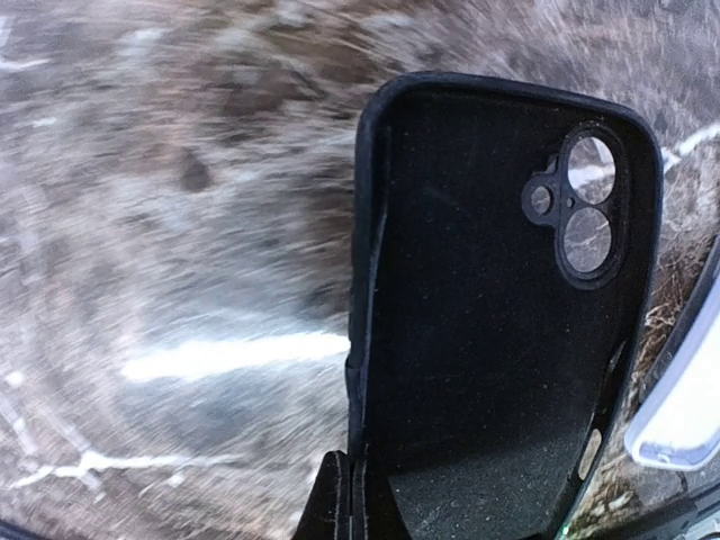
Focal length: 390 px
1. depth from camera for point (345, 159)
12 cm
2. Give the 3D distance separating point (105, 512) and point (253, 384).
18 cm
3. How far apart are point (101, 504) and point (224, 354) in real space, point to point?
17 cm
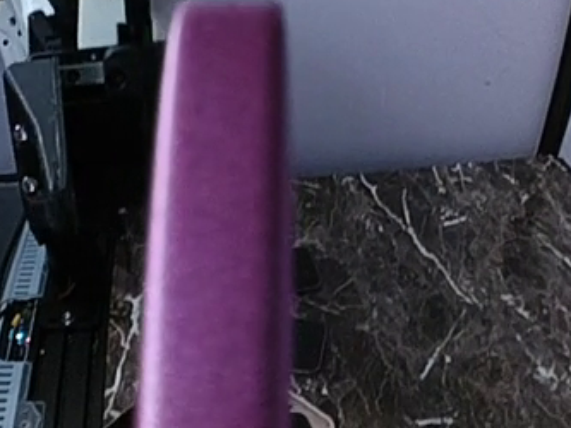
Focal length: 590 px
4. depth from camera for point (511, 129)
95 cm
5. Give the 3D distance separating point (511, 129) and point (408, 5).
31 cm
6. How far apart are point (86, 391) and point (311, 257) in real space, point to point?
31 cm
